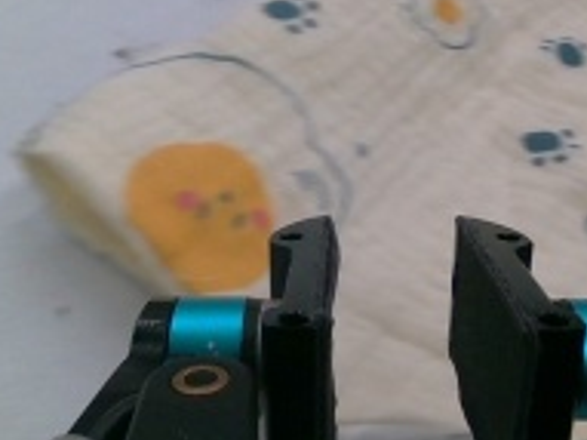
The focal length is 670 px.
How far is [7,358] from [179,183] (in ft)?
0.172

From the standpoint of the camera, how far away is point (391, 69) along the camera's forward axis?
19.4cm

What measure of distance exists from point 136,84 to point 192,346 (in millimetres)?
102

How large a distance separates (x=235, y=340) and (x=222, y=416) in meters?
0.017

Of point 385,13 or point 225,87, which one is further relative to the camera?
point 385,13

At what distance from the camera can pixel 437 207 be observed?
0.176 meters

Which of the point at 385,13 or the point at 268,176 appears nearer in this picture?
the point at 268,176

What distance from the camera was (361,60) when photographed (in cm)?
19.2

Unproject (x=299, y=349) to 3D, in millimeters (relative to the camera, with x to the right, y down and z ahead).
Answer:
(1, 15, 75)

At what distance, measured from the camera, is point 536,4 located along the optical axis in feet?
0.738

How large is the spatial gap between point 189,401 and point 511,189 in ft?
0.440

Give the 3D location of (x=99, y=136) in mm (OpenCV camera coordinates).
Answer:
(-44, -19, 156)

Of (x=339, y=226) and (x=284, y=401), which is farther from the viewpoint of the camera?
(x=339, y=226)

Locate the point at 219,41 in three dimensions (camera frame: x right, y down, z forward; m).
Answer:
(-0.019, -0.047, 0.181)

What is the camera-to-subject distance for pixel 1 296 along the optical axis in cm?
15.2

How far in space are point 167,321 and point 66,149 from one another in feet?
0.275

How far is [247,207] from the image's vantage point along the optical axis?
15.8 cm

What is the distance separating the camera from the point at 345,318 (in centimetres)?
15.4

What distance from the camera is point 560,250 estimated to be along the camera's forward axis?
0.539 ft

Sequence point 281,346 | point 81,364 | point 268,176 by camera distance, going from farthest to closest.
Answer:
point 268,176 > point 81,364 > point 281,346

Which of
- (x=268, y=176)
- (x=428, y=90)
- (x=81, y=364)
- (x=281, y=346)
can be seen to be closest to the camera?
(x=281, y=346)

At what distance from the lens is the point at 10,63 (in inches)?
7.84

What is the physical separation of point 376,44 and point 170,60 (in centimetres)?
6.1
